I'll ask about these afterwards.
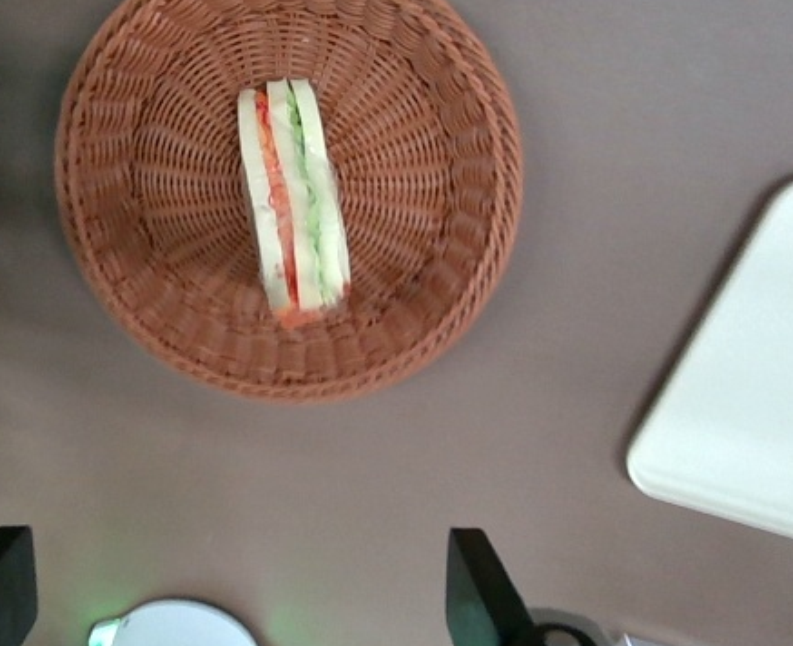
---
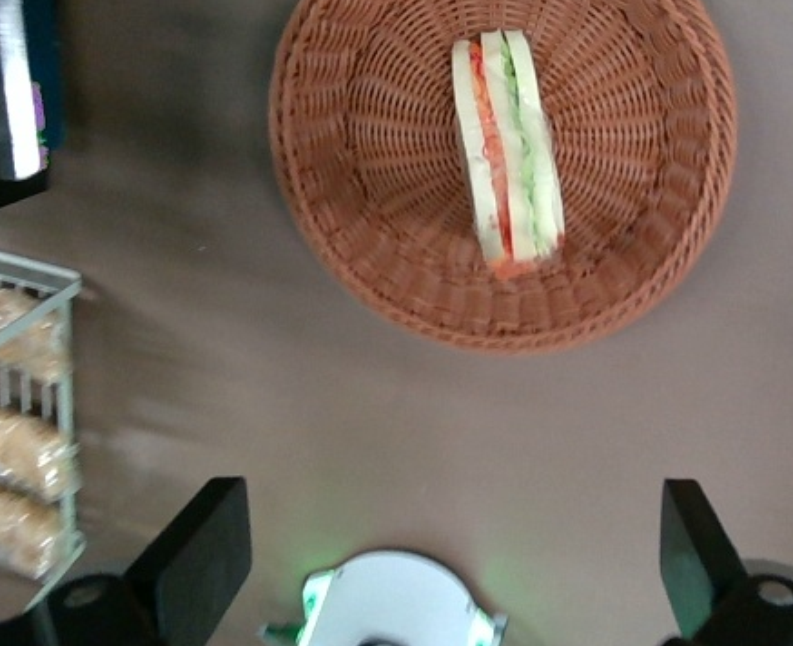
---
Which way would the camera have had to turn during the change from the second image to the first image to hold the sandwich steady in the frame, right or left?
left
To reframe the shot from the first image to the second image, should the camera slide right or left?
left
